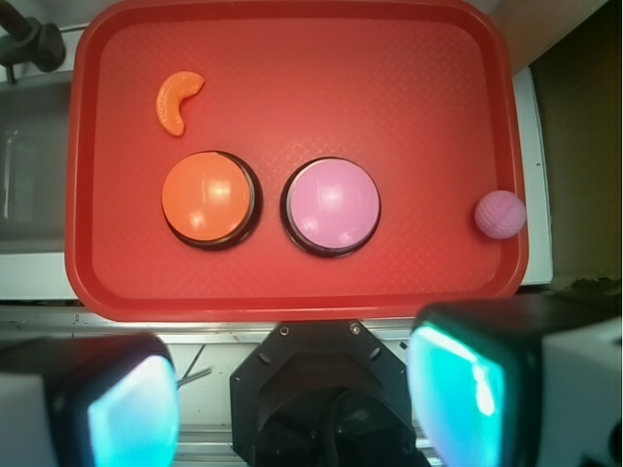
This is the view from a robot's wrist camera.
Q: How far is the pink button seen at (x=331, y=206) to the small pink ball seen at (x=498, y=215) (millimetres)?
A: Roughly 142 millimetres in a straight line.
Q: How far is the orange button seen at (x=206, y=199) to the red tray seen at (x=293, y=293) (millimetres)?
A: Roughly 111 millimetres in a straight line.
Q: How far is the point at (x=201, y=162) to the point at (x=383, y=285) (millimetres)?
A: Roughly 191 millimetres in a straight line.
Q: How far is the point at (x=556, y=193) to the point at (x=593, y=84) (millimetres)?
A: Roughly 103 millimetres in a straight line.
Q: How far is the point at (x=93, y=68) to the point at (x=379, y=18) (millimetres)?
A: Roughly 283 millimetres in a straight line.
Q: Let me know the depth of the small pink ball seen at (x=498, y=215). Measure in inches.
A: Depth: 10.3 inches.
